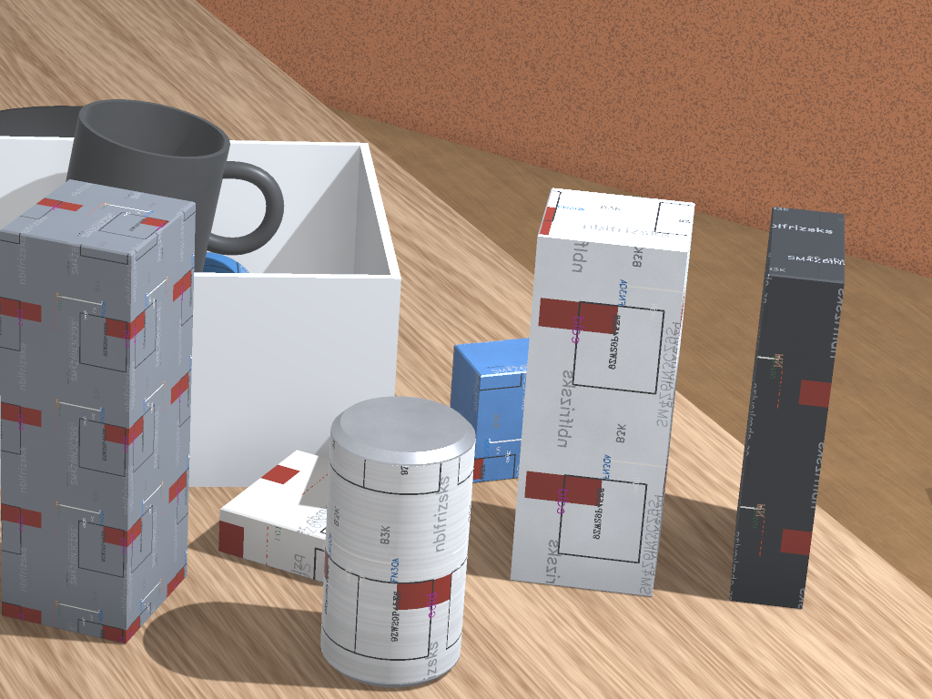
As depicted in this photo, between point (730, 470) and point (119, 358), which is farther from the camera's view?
point (730, 470)

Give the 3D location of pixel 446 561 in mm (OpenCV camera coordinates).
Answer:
(-9, 96, 1263)

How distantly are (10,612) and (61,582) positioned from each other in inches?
1.37

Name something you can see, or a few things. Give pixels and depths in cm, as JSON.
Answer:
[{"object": "can", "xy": [397, 540], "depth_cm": 124.8}]

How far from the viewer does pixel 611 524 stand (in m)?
1.364

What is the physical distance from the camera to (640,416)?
4.392 ft

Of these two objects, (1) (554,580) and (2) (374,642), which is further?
(1) (554,580)

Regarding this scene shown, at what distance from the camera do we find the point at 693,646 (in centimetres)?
133.6

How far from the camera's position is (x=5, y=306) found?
1254 mm

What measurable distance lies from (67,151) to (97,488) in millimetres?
353

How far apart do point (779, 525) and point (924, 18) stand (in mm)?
2648

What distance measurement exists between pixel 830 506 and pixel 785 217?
2.005 metres

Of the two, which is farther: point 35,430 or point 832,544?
point 832,544

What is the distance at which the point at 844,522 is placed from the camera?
330.6cm

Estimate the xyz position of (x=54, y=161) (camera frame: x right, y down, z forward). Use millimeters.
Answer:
(-234, -107, 1577)

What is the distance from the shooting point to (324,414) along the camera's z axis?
1.447 m

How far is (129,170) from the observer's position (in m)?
1.473

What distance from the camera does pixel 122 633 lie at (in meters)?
1.303
